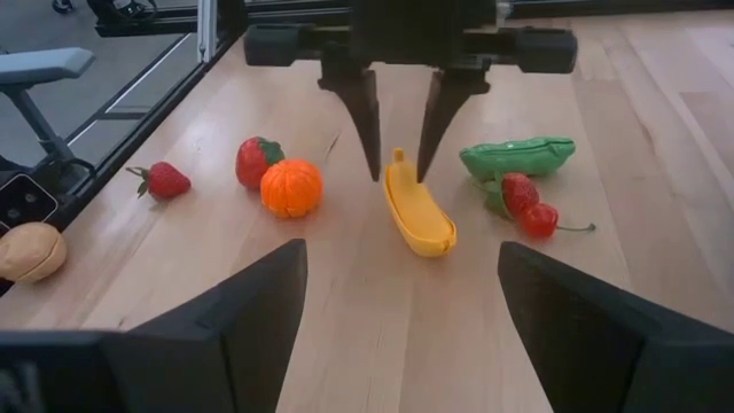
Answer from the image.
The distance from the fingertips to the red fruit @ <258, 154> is 25cm.
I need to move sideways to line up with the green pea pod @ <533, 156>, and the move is 13cm right.
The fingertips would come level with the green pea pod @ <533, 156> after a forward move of 20cm.
